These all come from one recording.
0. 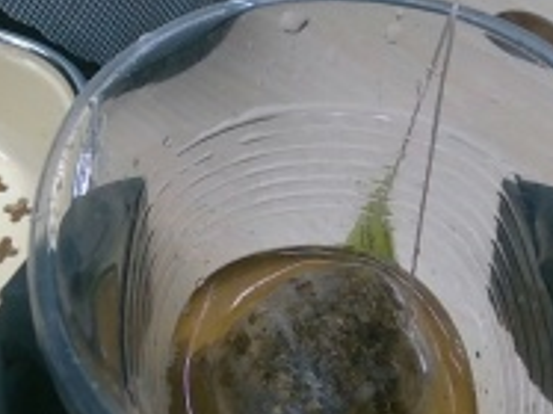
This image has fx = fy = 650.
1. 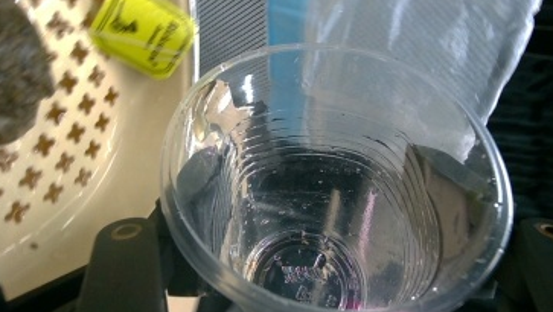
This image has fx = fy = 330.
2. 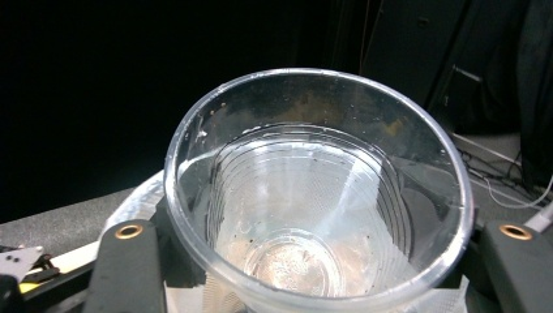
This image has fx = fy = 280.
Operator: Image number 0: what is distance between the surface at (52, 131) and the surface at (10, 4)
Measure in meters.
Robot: 0.174
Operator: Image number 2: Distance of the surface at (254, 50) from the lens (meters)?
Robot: 1.146
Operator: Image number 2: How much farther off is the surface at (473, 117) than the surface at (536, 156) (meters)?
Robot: 0.273
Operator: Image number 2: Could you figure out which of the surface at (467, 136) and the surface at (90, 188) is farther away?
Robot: surface at (467, 136)
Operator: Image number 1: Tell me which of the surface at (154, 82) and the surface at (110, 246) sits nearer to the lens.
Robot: surface at (110, 246)
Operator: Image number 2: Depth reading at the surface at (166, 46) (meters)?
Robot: 0.927
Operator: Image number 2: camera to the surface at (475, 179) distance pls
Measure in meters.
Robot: 1.823
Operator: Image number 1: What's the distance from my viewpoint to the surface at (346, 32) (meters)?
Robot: 0.187
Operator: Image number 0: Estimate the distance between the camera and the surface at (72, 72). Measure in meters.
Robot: 0.158
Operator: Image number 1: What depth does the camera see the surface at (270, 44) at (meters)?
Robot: 0.206
